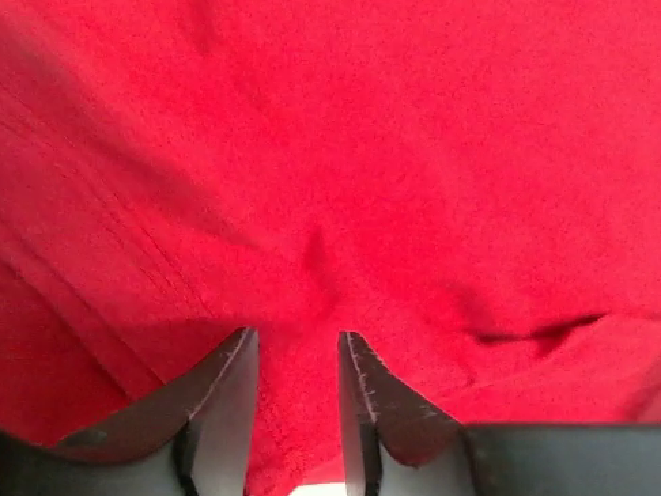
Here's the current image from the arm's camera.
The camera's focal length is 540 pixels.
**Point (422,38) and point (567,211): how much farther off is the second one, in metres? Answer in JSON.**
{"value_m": 0.066}

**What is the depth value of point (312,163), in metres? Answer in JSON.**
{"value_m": 0.179}

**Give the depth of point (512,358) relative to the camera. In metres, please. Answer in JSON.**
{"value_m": 0.255}

